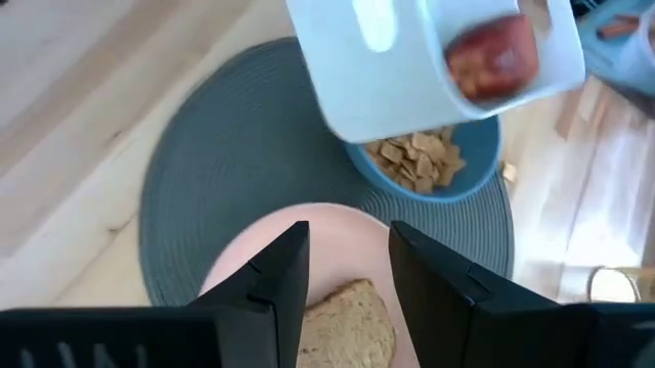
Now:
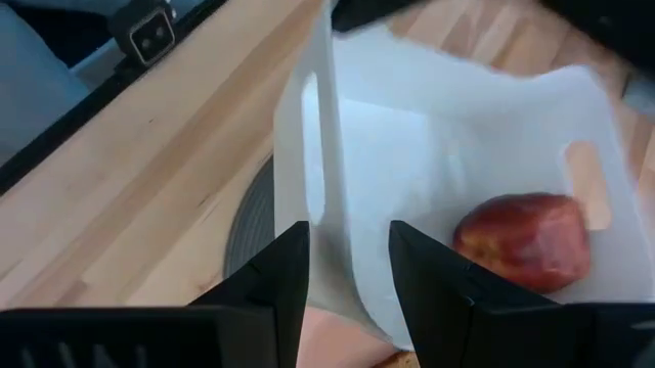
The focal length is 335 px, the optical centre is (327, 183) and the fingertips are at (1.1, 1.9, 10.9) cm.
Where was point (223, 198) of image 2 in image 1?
[139, 134]
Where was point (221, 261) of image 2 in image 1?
[137, 202]
